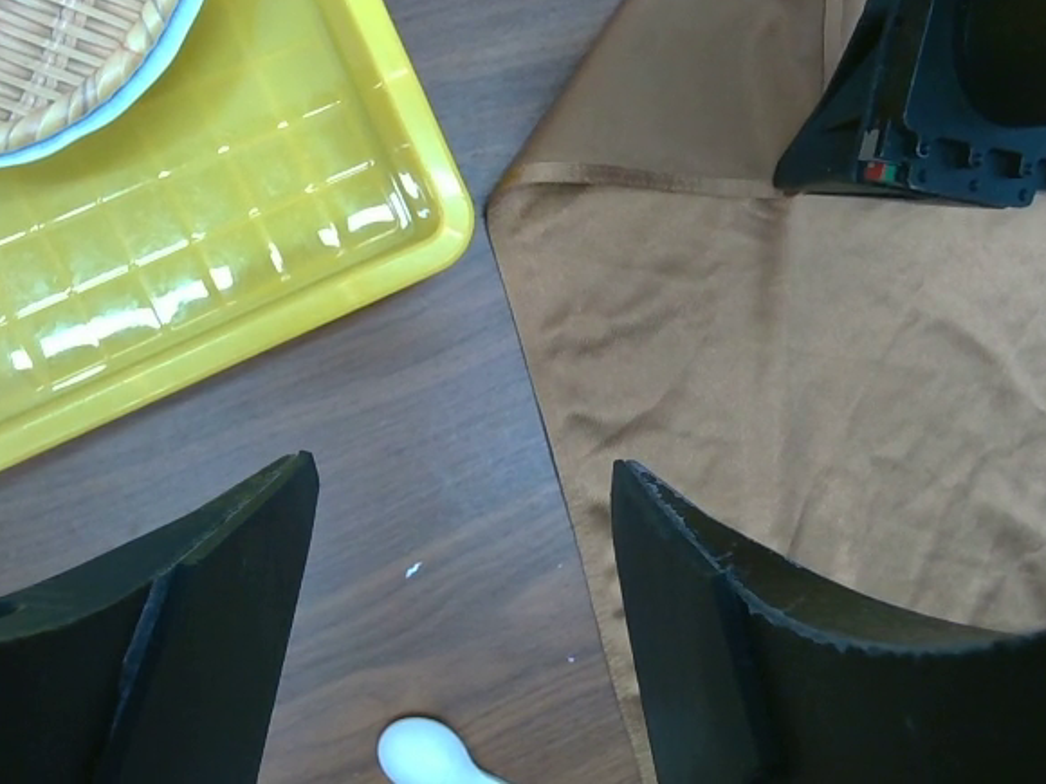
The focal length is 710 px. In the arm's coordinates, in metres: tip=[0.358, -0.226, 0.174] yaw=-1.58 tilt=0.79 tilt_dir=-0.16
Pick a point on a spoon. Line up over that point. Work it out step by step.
Spoon: at (419, 748)
Spot straight below the gripper: (418, 391)
Error right in the image ≈ 0.000 m
Error up in the image ≈ -0.161 m
Image right, in the arm's axes = (cos(yaw), sin(yaw)) = (cos(-1.58), sin(-1.58)) = (-0.009, -1.000)
Image up, in the arm's axes = (-sin(yaw), cos(yaw)) = (1.000, -0.009)
Move = error right * image right + error up * image up = 0.000 * (-0.009, -1.000) + (-0.161) * (1.000, -0.009) = (-0.161, 0.001) m
Goal = tip + move = (0.358, -0.226) + (-0.161, 0.001) = (0.197, -0.225) m
Length of the move = sqrt((-0.161)^2 + 0.001^2) = 0.161 m
Lined up before the move (within 0.02 m)? 0.161 >= 0.02, so no
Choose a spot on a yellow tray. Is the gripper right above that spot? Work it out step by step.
Yellow tray: at (278, 188)
Spot straight below the gripper: (418, 391)
Error right in the image ≈ -0.057 m
Error up in the image ≈ 0.084 m
Image right, in the arm's axes = (cos(yaw), sin(yaw)) = (cos(-1.58), sin(-1.58)) = (-0.009, -1.000)
Image up, in the arm's axes = (-sin(yaw), cos(yaw)) = (1.000, -0.009)
Move = error right * image right + error up * image up = -0.057 * (-0.009, -1.000) + 0.084 * (1.000, -0.009) = (0.085, 0.056) m
Goal = tip + move = (0.358, -0.226) + (0.085, 0.056) = (0.443, -0.170) m
Length of the move = sqrt(0.085^2 + 0.056^2) = 0.102 m
Lined up (within 0.02 m)? 0.102 >= 0.02, so no
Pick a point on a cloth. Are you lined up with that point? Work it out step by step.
Cloth: at (835, 368)
Spot straight below the gripper: (418, 391)
Error right in the image ≈ 0.203 m
Error up in the image ≈ 0.009 m
Image right, in the arm's axes = (cos(yaw), sin(yaw)) = (cos(-1.58), sin(-1.58)) = (-0.009, -1.000)
Image up, in the arm's axes = (-sin(yaw), cos(yaw)) = (1.000, -0.009)
Move = error right * image right + error up * image up = 0.203 * (-0.009, -1.000) + 0.009 * (1.000, -0.009) = (0.007, -0.203) m
Goal = tip + move = (0.358, -0.226) + (0.007, -0.203) = (0.365, -0.429) m
Length of the move = sqrt(0.007^2 + (-0.203)^2) = 0.203 m
Lined up (within 0.02 m)? 0.203 >= 0.02, so no
